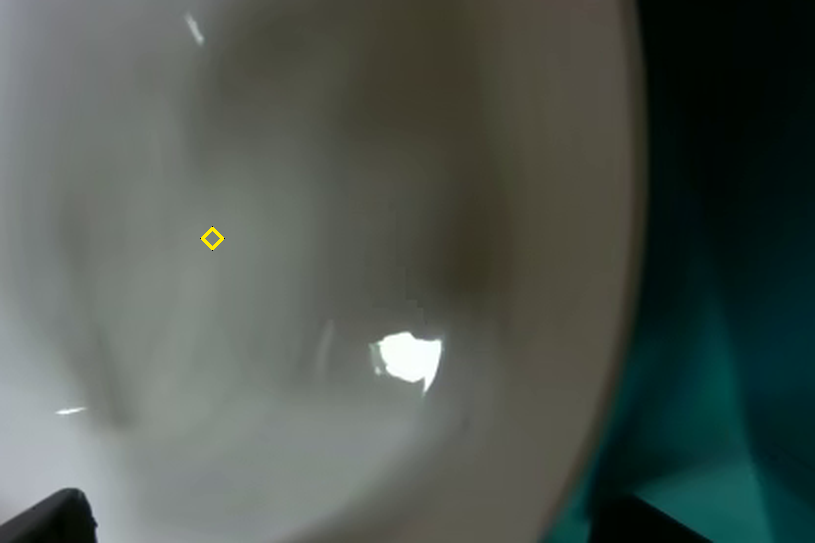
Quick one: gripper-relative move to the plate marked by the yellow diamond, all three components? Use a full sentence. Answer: The end effector reaches the plate marked by the yellow diamond with its fingertips after moving 20 mm to the left, 38 mm up and 22 mm forward.
